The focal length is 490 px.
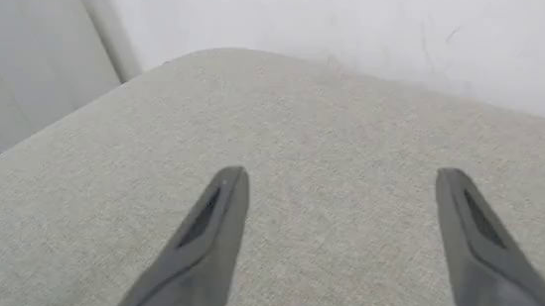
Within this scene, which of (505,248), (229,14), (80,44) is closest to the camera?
(505,248)

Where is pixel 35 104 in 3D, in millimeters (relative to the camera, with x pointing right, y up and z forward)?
(-483, 102, 1077)

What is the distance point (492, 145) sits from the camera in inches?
13.77

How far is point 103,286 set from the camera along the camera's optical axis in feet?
1.011

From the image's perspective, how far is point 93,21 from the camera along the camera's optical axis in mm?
1144

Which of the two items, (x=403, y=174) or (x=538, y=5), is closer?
(x=403, y=174)

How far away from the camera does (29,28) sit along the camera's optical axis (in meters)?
1.024

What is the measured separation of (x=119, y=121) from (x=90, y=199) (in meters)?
0.115

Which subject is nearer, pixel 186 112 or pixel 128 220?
pixel 128 220

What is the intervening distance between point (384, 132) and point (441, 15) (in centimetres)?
22.8

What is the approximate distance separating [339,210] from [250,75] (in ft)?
0.785

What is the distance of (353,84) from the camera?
0.464 m

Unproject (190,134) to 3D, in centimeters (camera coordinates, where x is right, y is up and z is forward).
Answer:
(-6.8, 1.6, 42.7)

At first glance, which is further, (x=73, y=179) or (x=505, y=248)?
(x=73, y=179)

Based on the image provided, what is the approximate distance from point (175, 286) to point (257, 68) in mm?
455

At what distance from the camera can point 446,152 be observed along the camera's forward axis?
1.138ft

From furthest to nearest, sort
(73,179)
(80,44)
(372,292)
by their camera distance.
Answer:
(80,44), (73,179), (372,292)

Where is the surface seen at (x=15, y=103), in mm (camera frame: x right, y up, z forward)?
(-505, 101, 1042)

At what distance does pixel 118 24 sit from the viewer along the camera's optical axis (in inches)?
42.28

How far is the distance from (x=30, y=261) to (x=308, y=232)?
0.183 metres

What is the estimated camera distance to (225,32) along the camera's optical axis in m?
0.832

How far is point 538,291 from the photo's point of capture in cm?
7.0

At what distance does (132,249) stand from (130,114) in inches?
7.58
